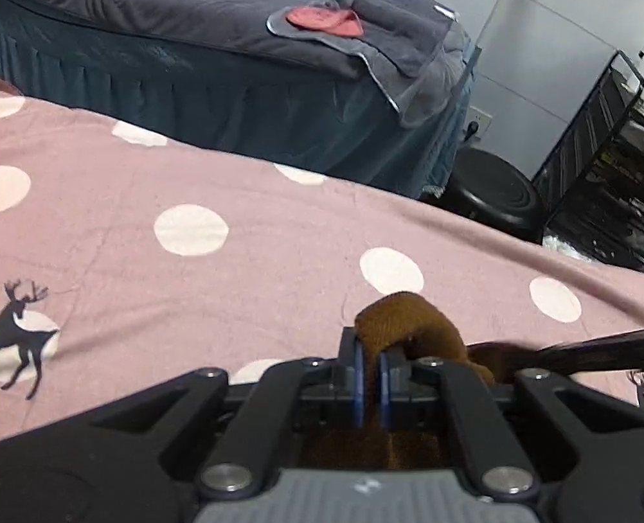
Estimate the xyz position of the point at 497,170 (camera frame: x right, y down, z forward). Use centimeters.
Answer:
(48.6, -25.1, 126.1)

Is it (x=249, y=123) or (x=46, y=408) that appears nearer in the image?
(x=46, y=408)

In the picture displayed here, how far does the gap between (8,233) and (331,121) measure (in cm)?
65.2

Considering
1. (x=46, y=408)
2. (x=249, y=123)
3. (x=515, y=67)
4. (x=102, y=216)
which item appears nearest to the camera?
(x=46, y=408)

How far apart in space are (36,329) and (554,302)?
53.9cm

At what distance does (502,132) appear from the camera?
1.488 m

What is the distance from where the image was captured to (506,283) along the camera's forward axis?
0.532 m

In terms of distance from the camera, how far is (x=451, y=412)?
80 mm

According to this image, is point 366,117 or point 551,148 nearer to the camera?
point 366,117

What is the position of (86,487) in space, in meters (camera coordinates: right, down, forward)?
(-0.034, 0.032, 0.057)

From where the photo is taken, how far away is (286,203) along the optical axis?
53.2cm

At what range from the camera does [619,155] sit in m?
0.951

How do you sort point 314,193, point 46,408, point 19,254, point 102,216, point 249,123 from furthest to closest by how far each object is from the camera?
point 249,123 → point 314,193 → point 102,216 → point 19,254 → point 46,408

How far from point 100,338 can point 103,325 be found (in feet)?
0.042

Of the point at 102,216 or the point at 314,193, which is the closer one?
the point at 102,216

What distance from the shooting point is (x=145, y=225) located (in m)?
0.443

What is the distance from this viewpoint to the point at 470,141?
5.067ft

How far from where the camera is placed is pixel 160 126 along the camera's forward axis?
1.021 m

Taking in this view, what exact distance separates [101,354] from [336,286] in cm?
22.8

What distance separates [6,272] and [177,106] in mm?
713

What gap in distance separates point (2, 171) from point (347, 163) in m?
0.702

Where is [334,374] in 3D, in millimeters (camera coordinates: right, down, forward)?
(3, 26, 107)

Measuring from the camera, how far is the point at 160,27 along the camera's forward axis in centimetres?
87.1
